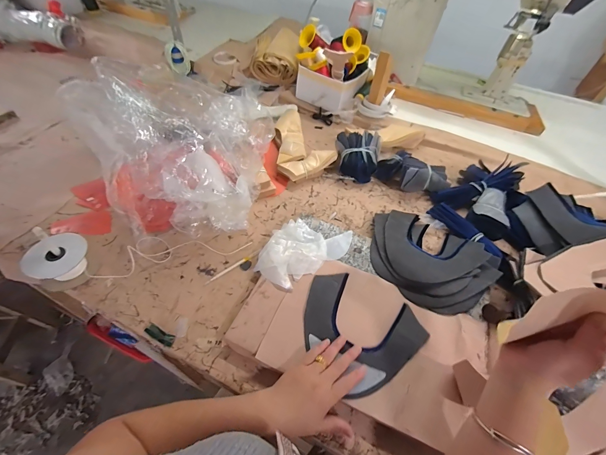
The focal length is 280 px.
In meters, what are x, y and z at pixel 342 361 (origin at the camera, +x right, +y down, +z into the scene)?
(0.061, 0.204, 0.430)

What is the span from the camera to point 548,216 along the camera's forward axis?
23.19 inches

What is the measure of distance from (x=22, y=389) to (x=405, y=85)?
169.0 cm

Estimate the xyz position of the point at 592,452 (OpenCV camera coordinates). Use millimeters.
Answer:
(385, 299, 375)

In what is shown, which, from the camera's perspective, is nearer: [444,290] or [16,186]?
[444,290]

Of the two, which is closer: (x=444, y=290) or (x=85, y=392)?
(x=444, y=290)

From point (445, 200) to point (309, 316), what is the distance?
1.420ft

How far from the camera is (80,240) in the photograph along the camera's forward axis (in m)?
0.50

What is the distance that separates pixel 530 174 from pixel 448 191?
10.19 inches

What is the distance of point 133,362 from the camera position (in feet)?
3.51

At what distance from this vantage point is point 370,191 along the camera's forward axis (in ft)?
2.28

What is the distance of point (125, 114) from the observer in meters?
0.47

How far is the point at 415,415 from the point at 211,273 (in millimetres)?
406

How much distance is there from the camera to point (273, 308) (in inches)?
19.08

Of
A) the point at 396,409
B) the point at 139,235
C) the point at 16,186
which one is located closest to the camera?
the point at 396,409

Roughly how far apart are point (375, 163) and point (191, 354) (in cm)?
55.7

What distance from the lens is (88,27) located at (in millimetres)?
1061

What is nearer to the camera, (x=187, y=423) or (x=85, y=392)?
(x=187, y=423)

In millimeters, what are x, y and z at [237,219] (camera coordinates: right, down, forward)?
(-139, -17, 596)

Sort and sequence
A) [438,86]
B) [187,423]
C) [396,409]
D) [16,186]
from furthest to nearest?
[438,86] → [16,186] → [396,409] → [187,423]

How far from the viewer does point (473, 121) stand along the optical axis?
868mm

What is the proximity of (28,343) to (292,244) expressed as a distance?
1.16 metres

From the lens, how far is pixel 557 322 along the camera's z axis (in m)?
0.32
